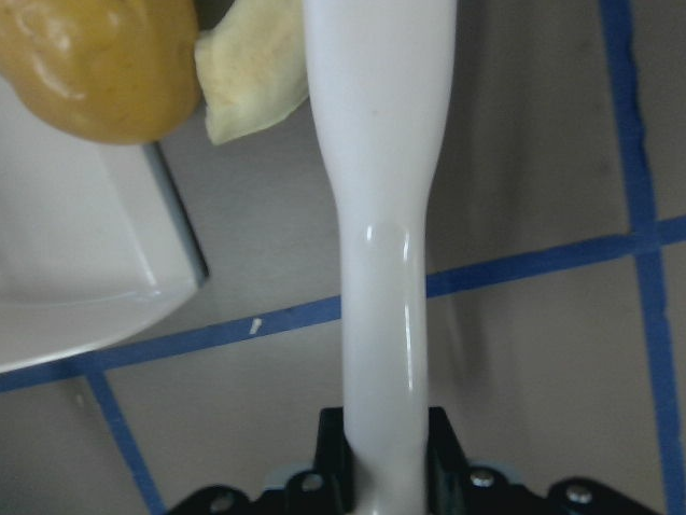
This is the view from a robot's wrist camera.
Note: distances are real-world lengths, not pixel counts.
> How far is the point at (167,398) away from the point at (576,121)?
20.5 centimetres
> how much behind the point at (576,121) is the point at (15,335)
Approximately 4.4 centimetres.
> Tell me the distance from the viewpoint to the point at (668,377).
20.2 centimetres or so.
> How much deeper does the point at (185,174) sit in the image than the point at (372,171)?
About 7.3 centimetres.
> What depth does the camera see the point at (589,482) at?
Roughly 10.6 centimetres.
> how far the point at (15,335) from the point at (589,482)
approx 22.9 centimetres
